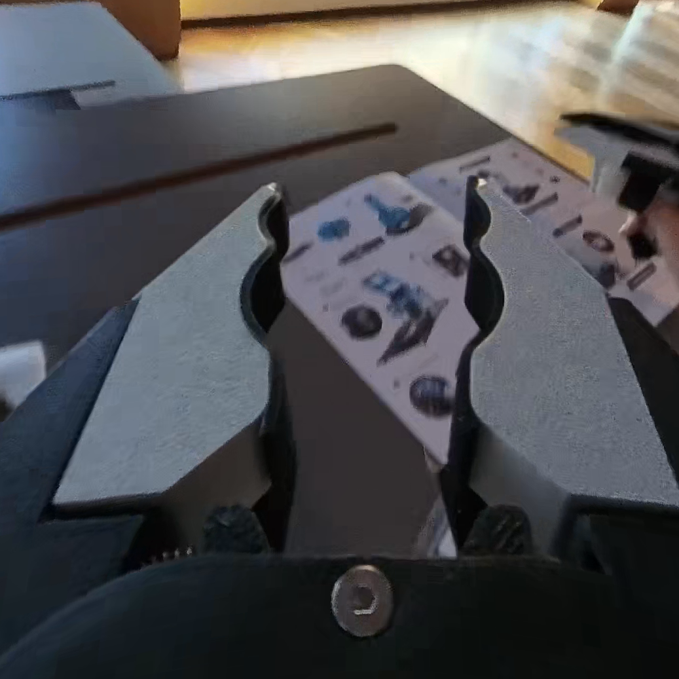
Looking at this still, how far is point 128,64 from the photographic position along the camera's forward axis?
56.65 inches

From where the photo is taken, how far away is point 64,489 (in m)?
0.07

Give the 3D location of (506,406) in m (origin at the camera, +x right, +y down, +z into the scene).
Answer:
(0.024, 0.008, 0.075)

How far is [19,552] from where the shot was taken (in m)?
0.07

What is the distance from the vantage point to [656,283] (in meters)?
0.50

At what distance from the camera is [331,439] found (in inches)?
14.24

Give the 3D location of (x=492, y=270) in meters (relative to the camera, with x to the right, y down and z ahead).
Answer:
(0.029, -0.014, 0.097)

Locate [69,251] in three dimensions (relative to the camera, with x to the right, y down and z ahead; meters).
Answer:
(-0.213, -0.076, 0.432)

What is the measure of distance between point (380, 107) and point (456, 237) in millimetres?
285

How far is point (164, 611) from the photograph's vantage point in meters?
0.06

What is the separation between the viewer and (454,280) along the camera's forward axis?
45.2 centimetres

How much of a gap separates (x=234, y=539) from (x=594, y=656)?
0.04 m

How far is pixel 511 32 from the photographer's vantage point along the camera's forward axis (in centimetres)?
410.6

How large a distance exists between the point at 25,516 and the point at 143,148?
53.8 centimetres

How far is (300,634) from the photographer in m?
0.06
